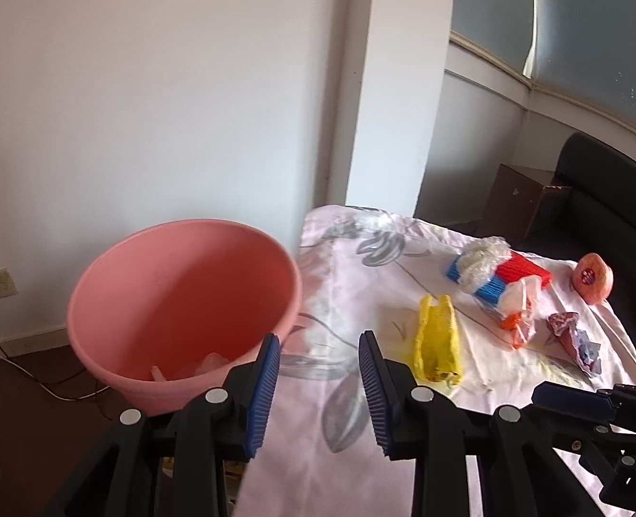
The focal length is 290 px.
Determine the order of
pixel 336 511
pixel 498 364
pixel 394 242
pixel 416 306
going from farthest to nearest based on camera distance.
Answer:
pixel 394 242 → pixel 416 306 → pixel 498 364 → pixel 336 511

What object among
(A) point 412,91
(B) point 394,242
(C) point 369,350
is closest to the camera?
(C) point 369,350

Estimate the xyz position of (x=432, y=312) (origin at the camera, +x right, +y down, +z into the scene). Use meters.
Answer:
(0.110, 0.051, 0.264)

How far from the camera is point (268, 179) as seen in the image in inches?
29.68

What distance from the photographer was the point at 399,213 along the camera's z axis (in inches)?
34.68

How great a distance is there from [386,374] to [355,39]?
0.74 metres

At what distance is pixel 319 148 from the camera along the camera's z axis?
768 mm

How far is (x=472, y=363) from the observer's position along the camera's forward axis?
236 millimetres

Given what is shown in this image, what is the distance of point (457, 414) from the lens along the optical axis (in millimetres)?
66

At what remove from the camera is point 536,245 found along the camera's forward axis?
0.80 meters

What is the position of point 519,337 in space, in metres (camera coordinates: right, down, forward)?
(0.210, 0.081, 0.247)

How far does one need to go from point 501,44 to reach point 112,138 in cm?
158.5

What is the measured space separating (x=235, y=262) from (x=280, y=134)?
0.48 meters

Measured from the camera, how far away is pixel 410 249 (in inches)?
15.03

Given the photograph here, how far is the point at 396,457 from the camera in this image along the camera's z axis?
0.07 meters

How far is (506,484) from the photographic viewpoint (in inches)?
1.64

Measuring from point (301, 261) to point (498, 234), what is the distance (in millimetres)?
817

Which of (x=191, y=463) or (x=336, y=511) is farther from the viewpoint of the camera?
(x=336, y=511)

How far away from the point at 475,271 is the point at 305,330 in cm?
19.4

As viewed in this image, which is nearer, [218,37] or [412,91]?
[218,37]

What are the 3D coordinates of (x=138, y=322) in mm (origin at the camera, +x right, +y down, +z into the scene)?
(-220, 76, 306)

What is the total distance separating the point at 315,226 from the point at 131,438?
348mm

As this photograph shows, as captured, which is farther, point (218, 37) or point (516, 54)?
point (516, 54)
